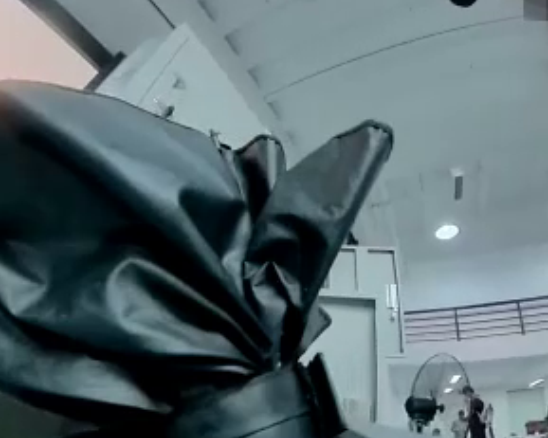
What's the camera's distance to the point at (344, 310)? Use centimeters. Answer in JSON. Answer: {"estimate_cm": 41.5}
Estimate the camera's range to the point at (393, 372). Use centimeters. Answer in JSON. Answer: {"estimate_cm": 582.4}
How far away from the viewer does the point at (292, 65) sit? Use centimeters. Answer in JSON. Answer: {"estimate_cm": 165.6}
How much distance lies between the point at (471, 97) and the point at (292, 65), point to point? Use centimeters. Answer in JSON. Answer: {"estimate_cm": 111.4}
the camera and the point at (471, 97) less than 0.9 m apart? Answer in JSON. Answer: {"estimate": false}
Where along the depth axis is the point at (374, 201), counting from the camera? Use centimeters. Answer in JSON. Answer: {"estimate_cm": 543.2}
